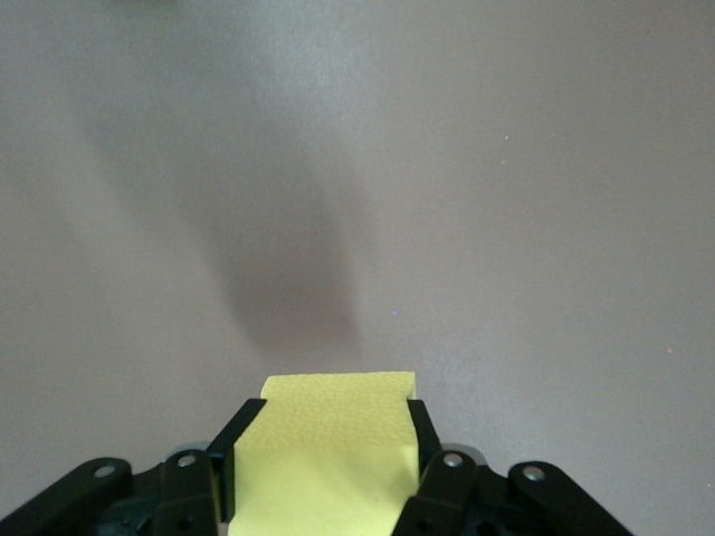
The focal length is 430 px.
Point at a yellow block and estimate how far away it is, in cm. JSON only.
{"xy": [326, 457], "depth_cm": 12.8}
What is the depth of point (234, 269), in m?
0.270
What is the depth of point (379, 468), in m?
0.129
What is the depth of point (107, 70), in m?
0.256
